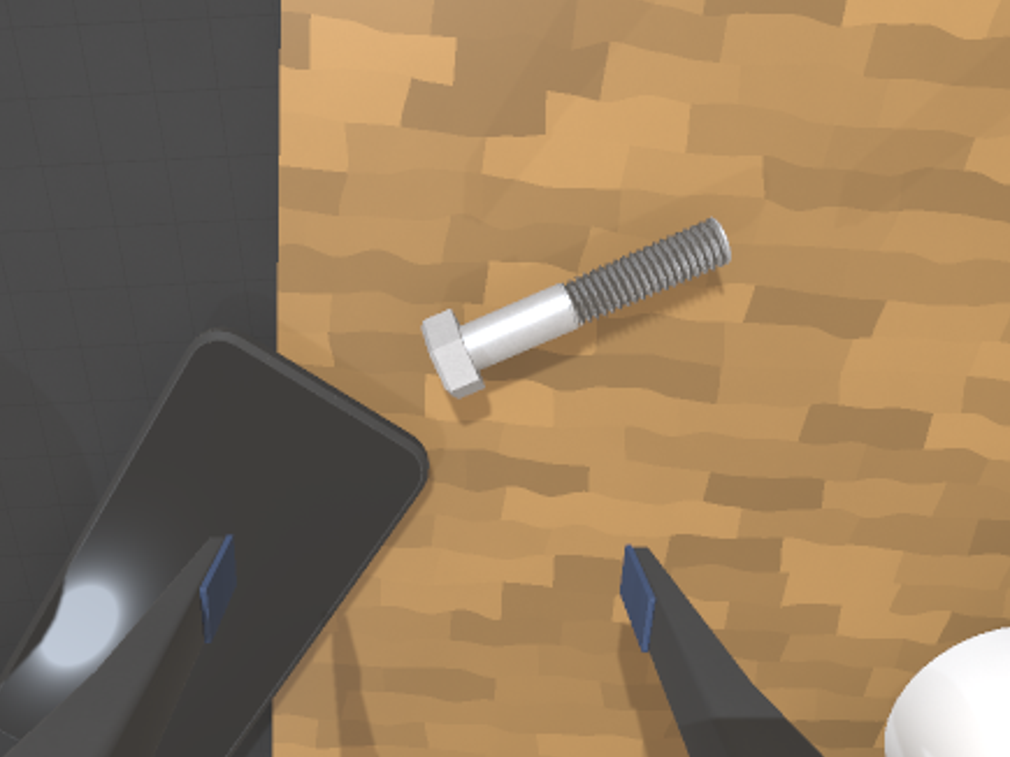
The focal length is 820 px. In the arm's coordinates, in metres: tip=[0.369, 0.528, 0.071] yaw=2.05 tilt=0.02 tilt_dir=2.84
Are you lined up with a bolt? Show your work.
Bolt: pixel (567, 305)
Where the gripper would land: (429, 437)
Gap right in the image ≈ 0.031 m
Gap up in the image ≈ 0.039 m
Image right, in the arm's axes = (cos(yaw), sin(yaw)) = (cos(2.05), sin(2.05)) = (-0.461, 0.887)
Image up, in the arm's axes = (-sin(yaw), cos(yaw)) = (-0.887, -0.461)
Move = gap right × image right + gap up × image up = 0.031 × (-0.461, 0.887) + 0.039 × (-0.887, -0.461) = (-0.049, 0.010) m
Target = tip + move = (0.369, 0.528) + (-0.049, 0.010) = (0.320, 0.538) m
Length of the move = √((-0.049)² + 0.010²) = 0.050 m
Lined up (within 0.02 m)? 0.050 ≥ 0.02, so no
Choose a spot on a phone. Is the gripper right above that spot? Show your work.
Phone: pixel (200, 479)
Where the gripper would land: (429, 437)
Gap right in the image ≈ -0.059 m
Gap up in the image ≈ -0.010 m
Image right, in the arm's axes = (cos(yaw), sin(yaw)) = (cos(2.05), sin(2.05)) = (-0.461, 0.887)
Image up, in the arm's axes = (-sin(yaw), cos(yaw)) = (-0.887, -0.461)
Move = gap right × image right + gap up × image up = -0.059 × (-0.461, 0.887) + (-0.010) × (-0.887, -0.461) = (0.036, -0.048) m
Target = tip + move = (0.369, 0.528) + (0.036, -0.048) = (0.405, 0.480) m
Length of the move = √(0.036² + (-0.048)²) = 0.060 m
Lined up (within 0.02 m)? 0.060 ≥ 0.02, so no
